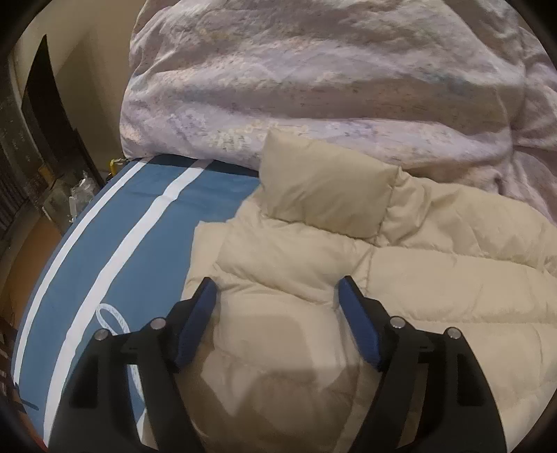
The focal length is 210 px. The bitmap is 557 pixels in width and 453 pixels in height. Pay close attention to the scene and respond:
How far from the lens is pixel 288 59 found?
16.8cm

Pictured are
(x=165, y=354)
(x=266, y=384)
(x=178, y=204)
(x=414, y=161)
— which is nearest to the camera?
(x=165, y=354)

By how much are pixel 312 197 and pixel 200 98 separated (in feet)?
0.666

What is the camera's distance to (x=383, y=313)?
78mm

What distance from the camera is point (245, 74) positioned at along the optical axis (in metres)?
0.186

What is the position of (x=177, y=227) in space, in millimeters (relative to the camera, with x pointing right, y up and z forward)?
(-104, 0, 205)

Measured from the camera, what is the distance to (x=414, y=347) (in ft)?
0.182

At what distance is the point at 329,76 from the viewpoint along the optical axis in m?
0.163

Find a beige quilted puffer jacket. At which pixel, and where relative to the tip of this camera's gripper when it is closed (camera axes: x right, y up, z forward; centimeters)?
(400, 279), offset (7.0, 0.6, -2.7)

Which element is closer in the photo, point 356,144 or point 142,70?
point 356,144

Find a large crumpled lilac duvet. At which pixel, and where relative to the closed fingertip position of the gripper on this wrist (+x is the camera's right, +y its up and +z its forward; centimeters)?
(331,80), offset (5.1, 17.5, 3.4)

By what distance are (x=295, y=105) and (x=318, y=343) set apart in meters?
0.210

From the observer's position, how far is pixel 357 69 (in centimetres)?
15.0

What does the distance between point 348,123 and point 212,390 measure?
23.7cm

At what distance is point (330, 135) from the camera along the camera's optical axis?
7.70 inches

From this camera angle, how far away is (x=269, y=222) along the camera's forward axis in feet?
0.436

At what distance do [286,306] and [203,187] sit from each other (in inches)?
7.31

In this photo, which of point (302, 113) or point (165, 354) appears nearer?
point (165, 354)

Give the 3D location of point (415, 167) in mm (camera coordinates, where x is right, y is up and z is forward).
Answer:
(134, 59, 171)
